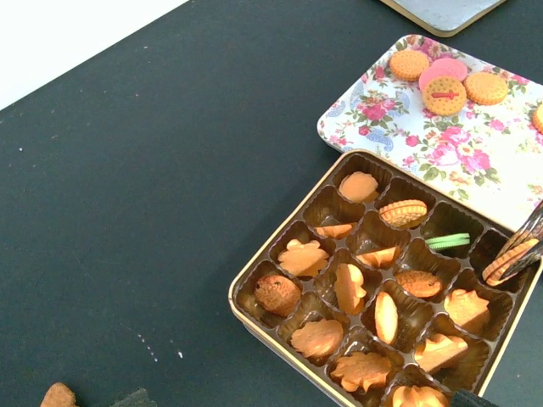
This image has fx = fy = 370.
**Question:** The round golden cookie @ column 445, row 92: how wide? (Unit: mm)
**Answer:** It's about 48 mm across.

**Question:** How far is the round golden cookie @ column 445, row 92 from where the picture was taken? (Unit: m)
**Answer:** About 0.419 m from the camera.

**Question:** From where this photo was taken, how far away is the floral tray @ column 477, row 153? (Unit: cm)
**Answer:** Its depth is about 39.1 cm.

